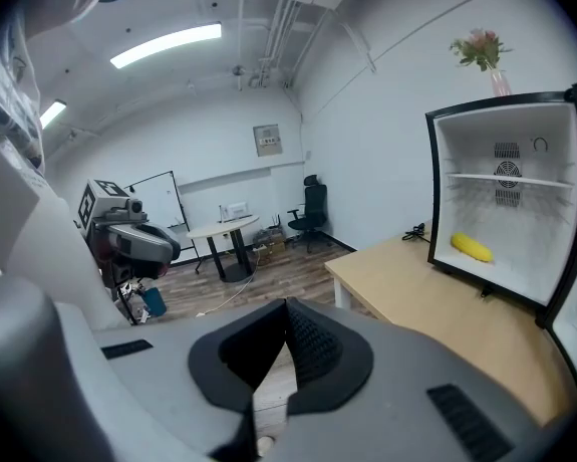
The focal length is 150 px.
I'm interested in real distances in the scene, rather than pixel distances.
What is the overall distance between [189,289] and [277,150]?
2.66m

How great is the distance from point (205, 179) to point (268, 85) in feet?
7.06

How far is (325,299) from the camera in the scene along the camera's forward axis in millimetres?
1387

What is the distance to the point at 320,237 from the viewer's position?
2.81 m

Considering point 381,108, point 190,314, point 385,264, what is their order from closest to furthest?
point 385,264
point 381,108
point 190,314

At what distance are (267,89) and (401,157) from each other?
272.2cm

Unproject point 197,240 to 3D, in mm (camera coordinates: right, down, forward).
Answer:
(-1585, 178, 2422)

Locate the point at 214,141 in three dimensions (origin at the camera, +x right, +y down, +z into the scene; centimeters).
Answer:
(-127.1, -152.5, 220.8)

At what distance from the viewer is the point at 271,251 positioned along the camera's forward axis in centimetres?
254.8

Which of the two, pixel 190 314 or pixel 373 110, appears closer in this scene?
pixel 373 110

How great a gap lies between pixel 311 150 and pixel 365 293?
2.56m

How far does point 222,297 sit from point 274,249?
1182 mm

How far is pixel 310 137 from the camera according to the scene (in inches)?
92.06

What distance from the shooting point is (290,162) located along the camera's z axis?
2.66 meters

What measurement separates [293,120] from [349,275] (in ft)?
9.83

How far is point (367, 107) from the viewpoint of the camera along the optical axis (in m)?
1.16

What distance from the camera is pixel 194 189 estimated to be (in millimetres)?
2312

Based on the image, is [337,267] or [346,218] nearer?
[337,267]

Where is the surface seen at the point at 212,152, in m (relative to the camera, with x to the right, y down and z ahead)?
(-1.299, -1.331, 2.244)

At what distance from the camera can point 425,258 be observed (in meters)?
0.46

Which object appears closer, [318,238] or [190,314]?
[190,314]

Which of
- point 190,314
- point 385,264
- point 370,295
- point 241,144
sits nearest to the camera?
point 370,295

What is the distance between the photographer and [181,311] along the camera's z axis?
55.68 inches
